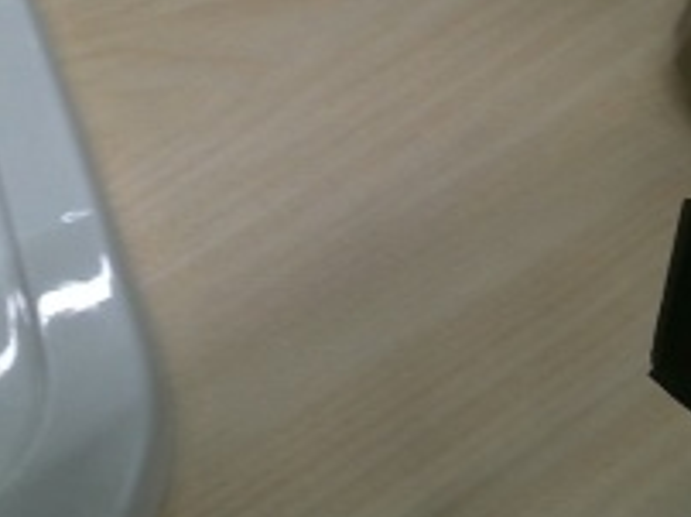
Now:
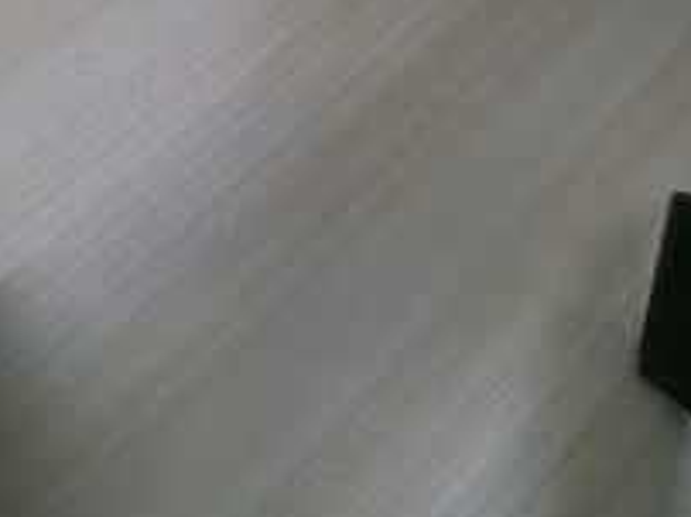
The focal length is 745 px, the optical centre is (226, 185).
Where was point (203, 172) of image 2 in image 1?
[557, 395]
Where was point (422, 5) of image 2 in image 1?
out of view
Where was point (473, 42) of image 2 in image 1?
out of view
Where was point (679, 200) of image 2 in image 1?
on the gripper
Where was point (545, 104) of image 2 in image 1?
out of view
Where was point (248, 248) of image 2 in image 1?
[594, 472]
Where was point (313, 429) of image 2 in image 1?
out of view
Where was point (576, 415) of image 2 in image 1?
out of view
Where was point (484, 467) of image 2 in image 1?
out of view
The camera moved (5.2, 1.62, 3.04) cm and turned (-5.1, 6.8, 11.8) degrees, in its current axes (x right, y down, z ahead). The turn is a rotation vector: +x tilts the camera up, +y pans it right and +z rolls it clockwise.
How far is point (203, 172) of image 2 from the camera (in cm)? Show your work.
In image 1: (557, 395)
Lens distortion: small
Without the rotation = (557, 395) rotated by (5.1, -6.8, -11.8) degrees = (479, 259)
Parallax in x = 479 - 203 = 276 px
Pixels from centre = 479 - 226 = 253 px
Depth = (focal length * move right - pixels from centre * move ahead) / parallax = (745 * 5.2 - 253 * 3.04) / 276 = (3874 - 769.12) / 276 = 3104.88 / 276 = 11.2 cm
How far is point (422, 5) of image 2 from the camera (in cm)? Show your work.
In image 1: out of view, so can't triangulate
Estimated depth ≈ 12.6 cm
